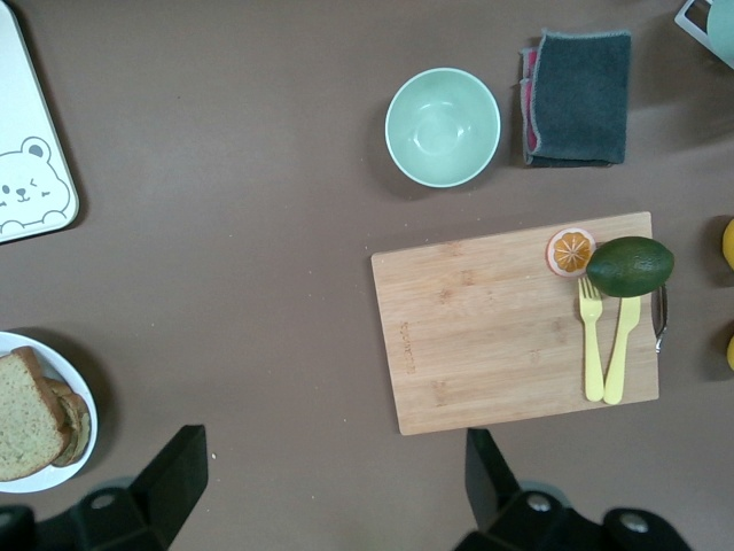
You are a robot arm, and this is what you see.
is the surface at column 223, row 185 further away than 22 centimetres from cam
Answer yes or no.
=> yes
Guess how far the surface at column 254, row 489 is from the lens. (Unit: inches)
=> That's 24.0 inches.
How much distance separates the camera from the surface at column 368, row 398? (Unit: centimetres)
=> The camera is 57.8 centimetres from the surface at column 368, row 398.
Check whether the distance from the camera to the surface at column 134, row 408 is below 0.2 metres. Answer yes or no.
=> no
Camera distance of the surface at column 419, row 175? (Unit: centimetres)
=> It's about 48.5 centimetres away.
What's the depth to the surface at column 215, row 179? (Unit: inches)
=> Maybe 20.9 inches.
